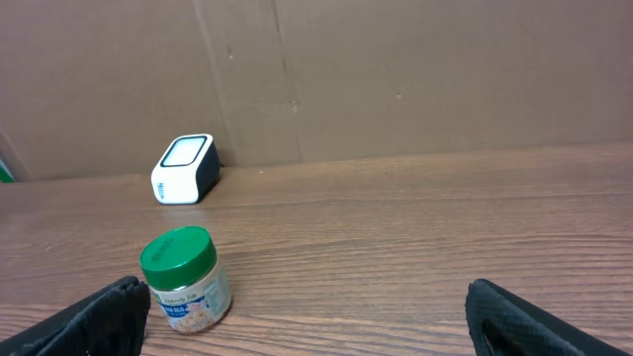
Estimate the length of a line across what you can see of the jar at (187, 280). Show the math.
True size: about 10.0 cm
Edge pixels: (168, 233), (206, 327)
Apparent size = sqrt((206 - 168)^2 + (327 - 233)^2) = 101 px
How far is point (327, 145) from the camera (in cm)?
63.7
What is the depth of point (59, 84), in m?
0.701
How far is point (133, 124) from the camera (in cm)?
70.6
